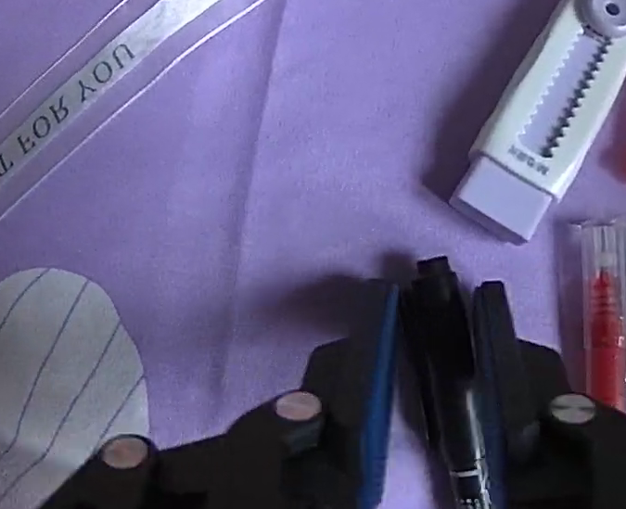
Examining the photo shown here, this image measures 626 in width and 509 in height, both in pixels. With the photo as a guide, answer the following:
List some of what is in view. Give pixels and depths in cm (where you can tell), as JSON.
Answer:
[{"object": "white correction tape", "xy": [557, 107], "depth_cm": 11.9}, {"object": "black marker", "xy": [476, 487]}, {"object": "red gel pen", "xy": [604, 338], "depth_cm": 12.0}]

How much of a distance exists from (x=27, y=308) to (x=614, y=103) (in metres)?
0.16

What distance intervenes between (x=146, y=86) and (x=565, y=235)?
11.3 cm

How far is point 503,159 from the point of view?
0.387 ft

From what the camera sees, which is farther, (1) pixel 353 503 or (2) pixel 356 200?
(2) pixel 356 200

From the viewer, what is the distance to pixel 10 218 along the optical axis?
142 mm

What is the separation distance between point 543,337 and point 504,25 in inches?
3.21

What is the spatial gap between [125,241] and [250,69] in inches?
2.11

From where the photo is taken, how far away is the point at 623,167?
127mm

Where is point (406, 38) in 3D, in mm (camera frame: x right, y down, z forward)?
(23, -55, 137)

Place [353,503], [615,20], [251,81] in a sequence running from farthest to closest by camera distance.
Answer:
[251,81], [615,20], [353,503]

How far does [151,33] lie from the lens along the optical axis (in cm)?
14.5

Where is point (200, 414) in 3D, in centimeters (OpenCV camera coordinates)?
(-2.8, 3.8, 13.0)

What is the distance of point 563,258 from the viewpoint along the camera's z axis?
0.13 meters

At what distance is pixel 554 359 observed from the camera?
92 millimetres

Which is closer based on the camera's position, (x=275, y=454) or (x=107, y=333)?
(x=275, y=454)

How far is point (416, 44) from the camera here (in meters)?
0.14

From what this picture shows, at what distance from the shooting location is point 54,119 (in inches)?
5.68
